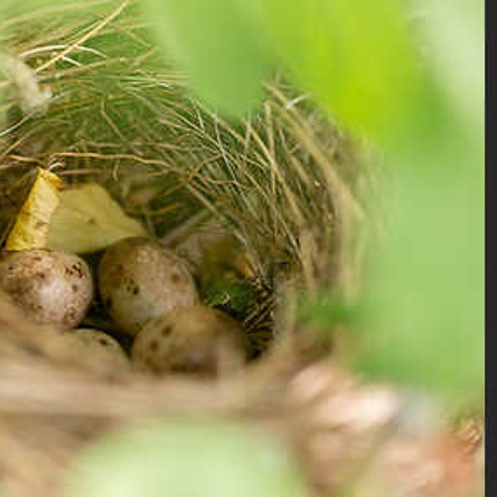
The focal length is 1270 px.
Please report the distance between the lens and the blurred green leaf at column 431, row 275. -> about 6.6 inches
